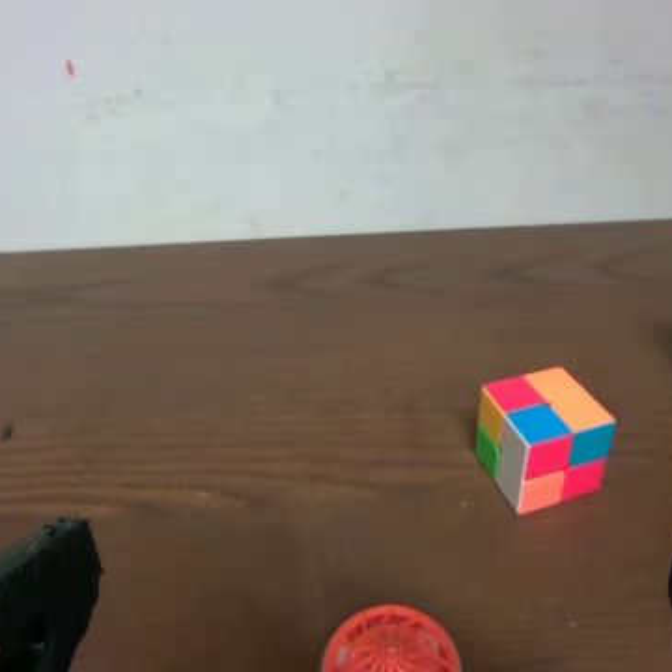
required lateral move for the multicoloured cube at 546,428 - Right.
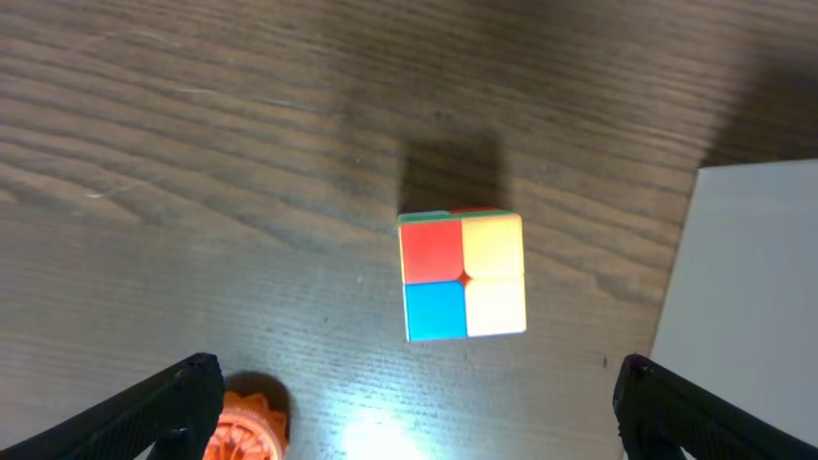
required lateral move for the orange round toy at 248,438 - Left.
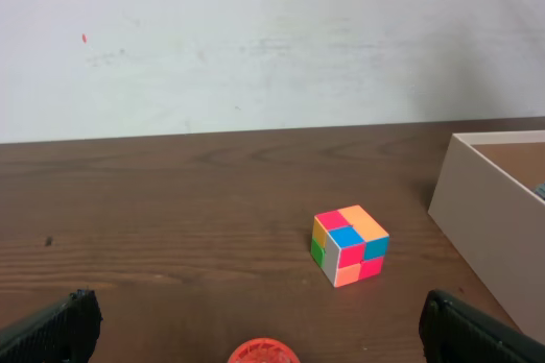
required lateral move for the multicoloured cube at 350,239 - Right.
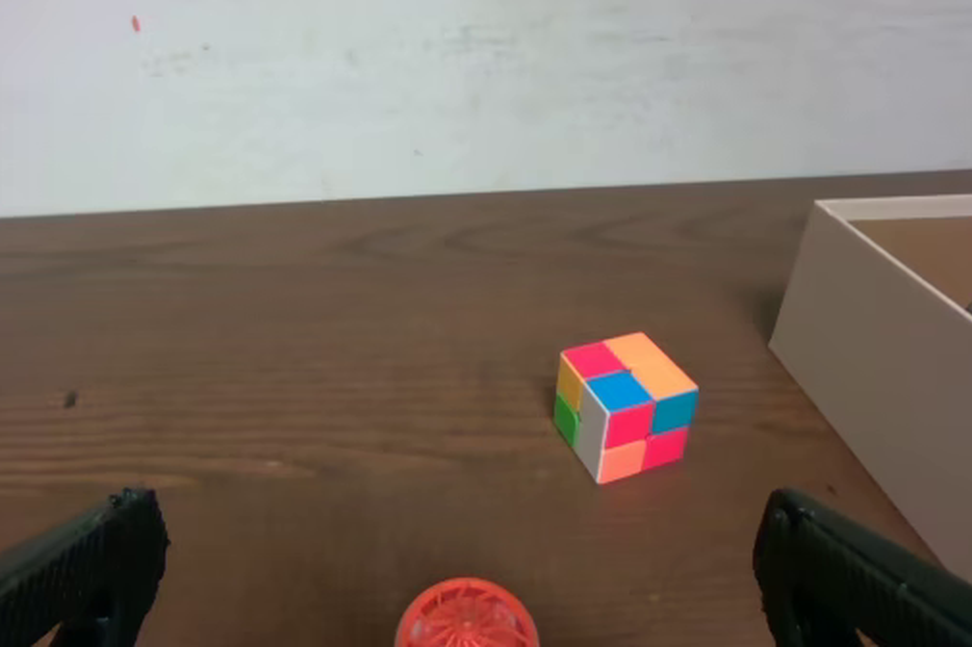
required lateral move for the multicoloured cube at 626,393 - Right.
